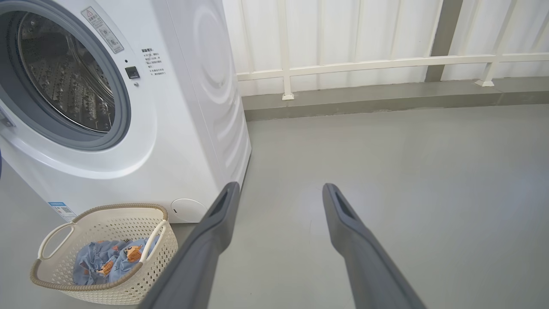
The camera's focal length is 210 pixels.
| 3D distance between pixel (308, 171) and pixel (499, 95) | 106.5cm |
| depth reading for pixel (73, 162) | 54.5cm |
| distance camera to pixel (267, 17) | 107.0cm |
| pixel (499, 95) depth value | 100.2cm |
| pixel (303, 109) depth | 119.0cm |
| pixel (308, 171) depth | 81.2cm |
| range delta pixel (288, 189) minus pixel (291, 291) | 27.4cm |
